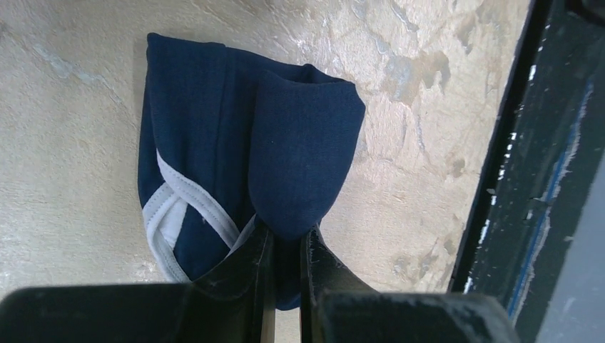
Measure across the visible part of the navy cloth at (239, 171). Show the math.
Physical size: about 8.3 cm
Edge pixels: (140, 145), (335, 197)
Size in pixels = sqrt((335 - 140)^2 + (197 - 145)^2) = 202 px
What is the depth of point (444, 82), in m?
0.18
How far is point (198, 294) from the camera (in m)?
0.03
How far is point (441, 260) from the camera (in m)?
0.22
